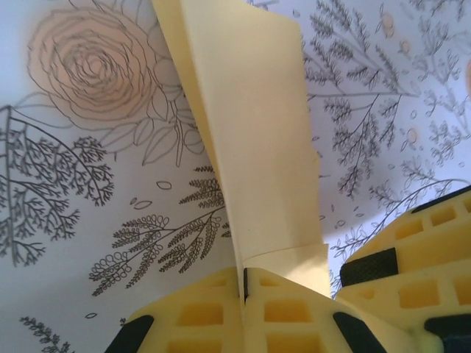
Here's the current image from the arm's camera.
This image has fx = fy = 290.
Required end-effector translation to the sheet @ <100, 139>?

left: 48 millimetres, up: 41 millimetres, forward: 23 millimetres

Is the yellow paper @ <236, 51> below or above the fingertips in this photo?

above

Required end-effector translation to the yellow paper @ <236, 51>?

left: 3 millimetres, up: 67 millimetres, forward: 60 millimetres

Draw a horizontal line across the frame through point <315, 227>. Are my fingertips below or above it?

below

